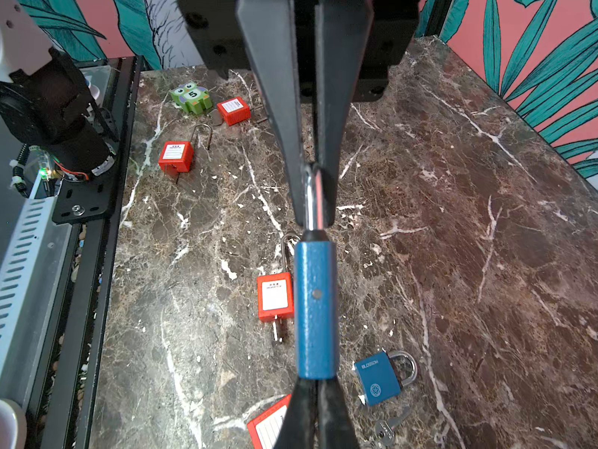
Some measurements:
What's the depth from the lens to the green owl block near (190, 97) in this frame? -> ~0.48 meters
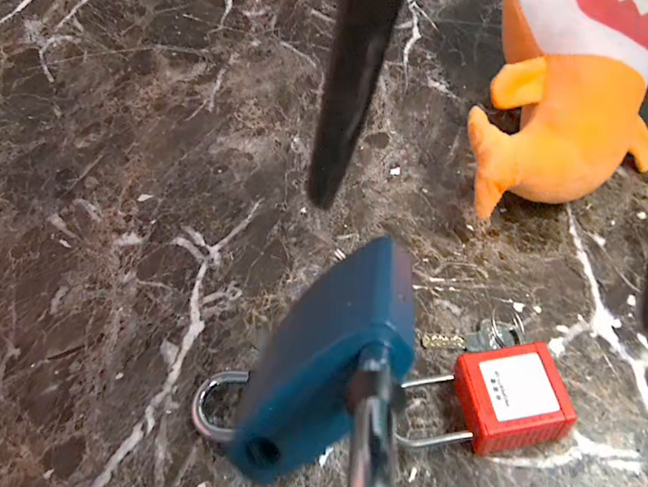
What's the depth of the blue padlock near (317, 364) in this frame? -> ~0.11 meters
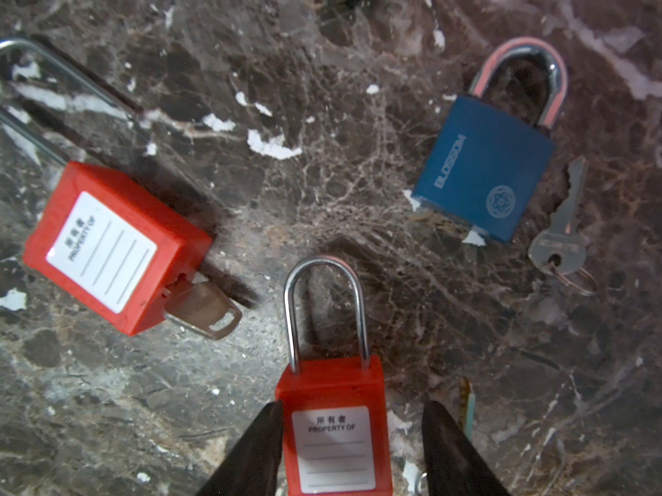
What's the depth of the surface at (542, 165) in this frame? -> ~0.09 meters
